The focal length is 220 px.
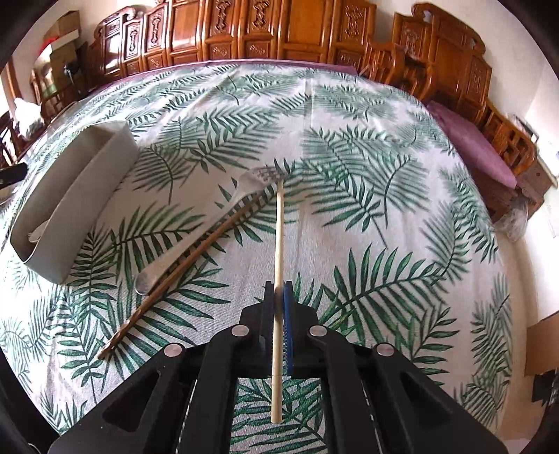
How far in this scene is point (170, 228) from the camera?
174mm

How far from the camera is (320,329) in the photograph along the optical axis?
8.0 centimetres

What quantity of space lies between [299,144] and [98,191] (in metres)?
0.240

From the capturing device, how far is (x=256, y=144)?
0.238 meters

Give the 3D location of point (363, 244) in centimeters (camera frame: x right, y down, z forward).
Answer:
(7.2, 0.7, 17.4)

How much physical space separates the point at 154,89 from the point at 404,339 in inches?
25.29

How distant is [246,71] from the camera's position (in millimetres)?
408

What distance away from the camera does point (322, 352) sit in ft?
0.236

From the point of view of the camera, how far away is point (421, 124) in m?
0.322

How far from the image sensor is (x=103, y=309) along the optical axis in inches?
5.14

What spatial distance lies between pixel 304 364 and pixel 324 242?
11.7cm

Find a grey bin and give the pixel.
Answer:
(70, 210)

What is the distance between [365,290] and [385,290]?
0.061 ft

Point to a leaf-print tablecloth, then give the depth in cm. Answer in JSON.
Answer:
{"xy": [349, 217], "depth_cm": 18.9}

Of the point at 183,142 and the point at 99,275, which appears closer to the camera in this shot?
the point at 99,275

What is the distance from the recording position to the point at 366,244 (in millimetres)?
174

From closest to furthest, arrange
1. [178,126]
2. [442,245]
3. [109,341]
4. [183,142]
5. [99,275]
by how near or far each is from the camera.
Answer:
[109,341], [99,275], [442,245], [183,142], [178,126]

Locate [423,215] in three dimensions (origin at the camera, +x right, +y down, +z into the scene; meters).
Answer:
(0.158, -0.022, 0.196)

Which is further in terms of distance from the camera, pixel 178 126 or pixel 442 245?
pixel 178 126
